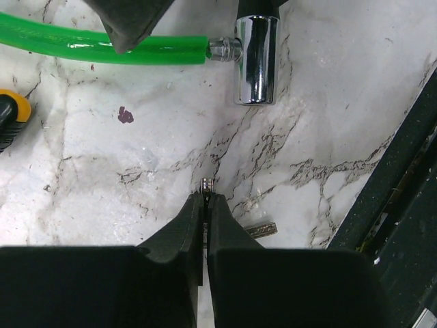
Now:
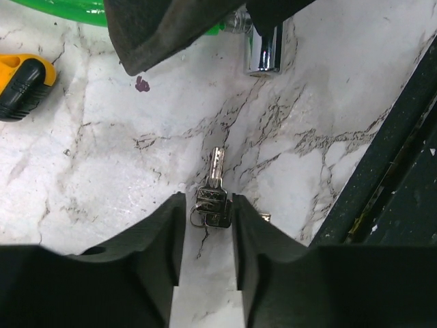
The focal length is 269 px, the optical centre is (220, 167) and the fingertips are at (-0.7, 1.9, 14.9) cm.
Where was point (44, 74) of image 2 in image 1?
[16, 110]
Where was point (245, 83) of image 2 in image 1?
[236, 112]
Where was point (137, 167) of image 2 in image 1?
[122, 203]
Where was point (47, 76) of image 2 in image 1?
[20, 113]
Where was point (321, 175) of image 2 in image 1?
[319, 207]
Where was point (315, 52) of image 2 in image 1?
[312, 78]
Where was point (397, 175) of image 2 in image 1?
[400, 202]
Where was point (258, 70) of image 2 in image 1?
[249, 102]
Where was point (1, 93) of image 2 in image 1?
out of view
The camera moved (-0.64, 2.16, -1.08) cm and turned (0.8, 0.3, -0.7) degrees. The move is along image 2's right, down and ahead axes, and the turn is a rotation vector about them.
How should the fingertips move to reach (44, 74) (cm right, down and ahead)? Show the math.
Match in image 1: (16, 110)
Lens distortion: small
Without the rotation = (16, 110) rotated by (-0.8, -0.3, 0.7) degrees = (15, 111)
Parallax in y = 111 - 74 = 37 px
Pixels from centre = 111 - 167 = -56 px
Depth = (focal length × move down - pixels from centre × move ahead) / parallax = (269 × 2.16 - (-56) × (-1.08)) / 37 = (581.04 - 60.48) / 37 = 520.56 / 37 = 14.1 cm
Right of the camera ≈ -9.4 cm
Down from the camera ≈ -5.0 cm
From the fingertips = (right, down, depth) - fingertips = (-9.4, -5.0, 14.1) - (-0.7, 1.9, 14.9) = (-8.7, -6.9, -0.8) cm
Is that point where the fingertips would close? no
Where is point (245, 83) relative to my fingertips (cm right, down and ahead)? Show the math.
Match in image 1: (236, 112)
Lens distortion: small
Without the rotation = (236, 112) rotated by (-0.8, -0.3, 0.7) degrees = (235, 116)
Parallax in y = 116 - 83 = 33 px
Pixels from centre = 116 - 167 = -51 px
Depth = (focal length × move down - pixels from centre × move ahead) / parallax = (269 × 2.16 - (-51) × (-1.08)) / 33 = (581.04 - 55.08) / 33 = 525.96 / 33 = 15.9 cm
Right of the camera = (x - centre x) × depth / focal length = (245 - 220) × 15.9 / 269 = 1.5 cm
Down from the camera = (y - centre y) × depth / focal length = (83 - 167) × 15.9 / 269 = -5.0 cm
From the fingertips = (right, down, depth) - fingertips = (1.5, -5.0, 15.9) - (-0.7, 1.9, 14.9) = (2.2, -6.9, 1.0) cm
Is that point where the fingertips would close? no
